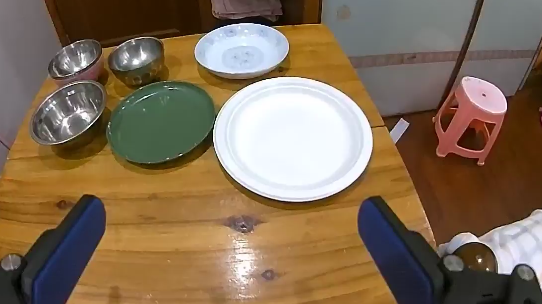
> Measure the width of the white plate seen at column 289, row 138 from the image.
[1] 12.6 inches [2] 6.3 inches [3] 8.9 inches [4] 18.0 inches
3
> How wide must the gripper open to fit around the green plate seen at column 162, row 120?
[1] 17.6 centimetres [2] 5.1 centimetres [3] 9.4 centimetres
1
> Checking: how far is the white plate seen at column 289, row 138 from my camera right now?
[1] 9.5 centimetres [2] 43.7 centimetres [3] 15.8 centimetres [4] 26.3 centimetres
2
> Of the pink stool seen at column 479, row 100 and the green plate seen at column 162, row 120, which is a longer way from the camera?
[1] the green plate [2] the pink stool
2
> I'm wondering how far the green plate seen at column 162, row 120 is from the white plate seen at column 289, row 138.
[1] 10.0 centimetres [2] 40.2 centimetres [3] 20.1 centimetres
3
